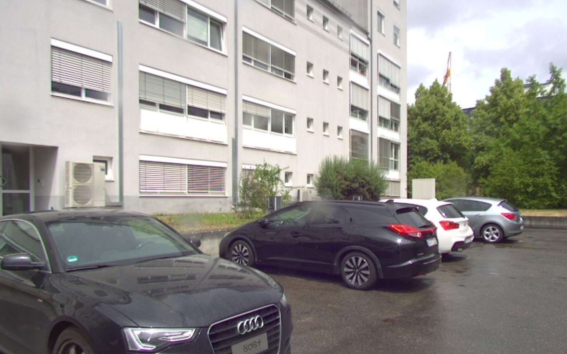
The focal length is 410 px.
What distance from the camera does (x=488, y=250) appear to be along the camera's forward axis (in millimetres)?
10914

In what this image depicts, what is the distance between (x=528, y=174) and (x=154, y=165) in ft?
71.0

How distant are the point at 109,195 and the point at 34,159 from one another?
2504 mm

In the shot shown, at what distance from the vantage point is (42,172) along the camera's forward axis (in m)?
12.8

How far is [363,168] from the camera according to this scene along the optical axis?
1792 centimetres

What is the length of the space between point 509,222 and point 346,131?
14.7m

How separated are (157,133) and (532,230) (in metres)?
15.4

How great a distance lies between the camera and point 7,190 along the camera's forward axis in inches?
495

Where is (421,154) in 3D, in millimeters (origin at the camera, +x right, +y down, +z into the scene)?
(14183, -2226, 41831)

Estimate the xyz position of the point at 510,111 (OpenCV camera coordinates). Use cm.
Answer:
(2209, -618, 3963)

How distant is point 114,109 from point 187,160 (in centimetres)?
335

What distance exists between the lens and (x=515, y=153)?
26.2 metres

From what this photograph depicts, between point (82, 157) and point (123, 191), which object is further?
point (123, 191)

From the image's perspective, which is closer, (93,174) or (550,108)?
(93,174)

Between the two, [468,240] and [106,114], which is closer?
[468,240]

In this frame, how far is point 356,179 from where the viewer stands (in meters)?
17.6

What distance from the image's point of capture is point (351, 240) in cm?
664

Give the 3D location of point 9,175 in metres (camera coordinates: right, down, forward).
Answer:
(-9.60, -0.04, 14.54)

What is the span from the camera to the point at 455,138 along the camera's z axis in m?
41.0

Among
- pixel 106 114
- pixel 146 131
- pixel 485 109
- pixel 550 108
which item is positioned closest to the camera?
pixel 106 114

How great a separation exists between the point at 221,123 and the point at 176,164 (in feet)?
10.1

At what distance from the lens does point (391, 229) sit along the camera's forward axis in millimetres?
6342

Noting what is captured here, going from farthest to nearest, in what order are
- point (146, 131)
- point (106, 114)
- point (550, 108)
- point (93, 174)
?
point (550, 108) → point (146, 131) → point (106, 114) → point (93, 174)
